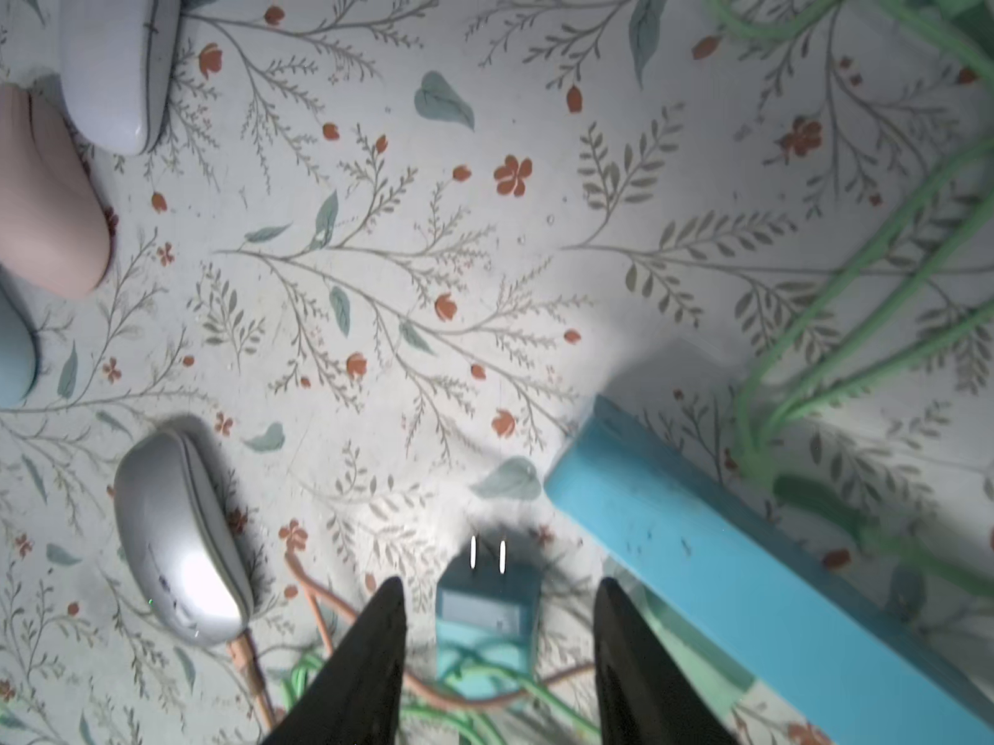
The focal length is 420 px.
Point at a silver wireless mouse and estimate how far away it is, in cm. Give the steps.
Position in the image: (176, 536)
Endpoints: (139, 443), (216, 644)
Span in the image = sqrt((216 - 139)^2 + (644 - 443)^2) = 215 px
Actual span: about 10.7 cm
Depth = focal length * actual span / span in the image = 420 * 10.7 / 215 = 20.9 cm
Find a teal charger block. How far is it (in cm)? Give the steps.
Position in the image: (486, 603)
Endpoints: (479, 698), (490, 563)
Span in the image = sqrt((490 - 479)^2 + (698 - 563)^2) = 135 px
Actual span: about 5.6 cm
Depth = focal length * actual span / span in the image = 420 * 5.6 / 135 = 17.4 cm
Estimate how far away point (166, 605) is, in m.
0.215
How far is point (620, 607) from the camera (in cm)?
8.1
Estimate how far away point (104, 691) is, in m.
0.264
